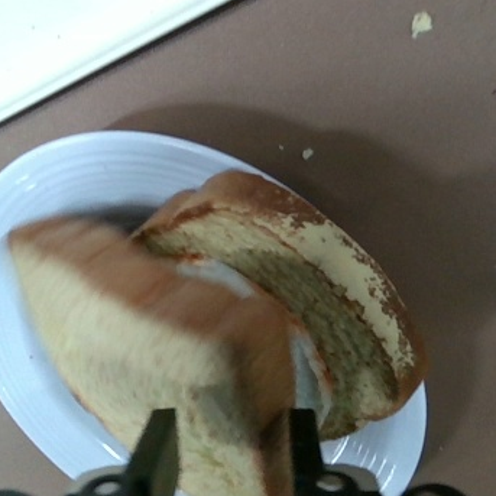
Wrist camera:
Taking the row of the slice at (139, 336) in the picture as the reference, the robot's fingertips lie below it.
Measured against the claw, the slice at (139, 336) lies left.
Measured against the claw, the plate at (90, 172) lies left.
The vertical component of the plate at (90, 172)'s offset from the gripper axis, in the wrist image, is 0.077 meters up.
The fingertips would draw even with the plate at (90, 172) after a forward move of 0.051 meters.
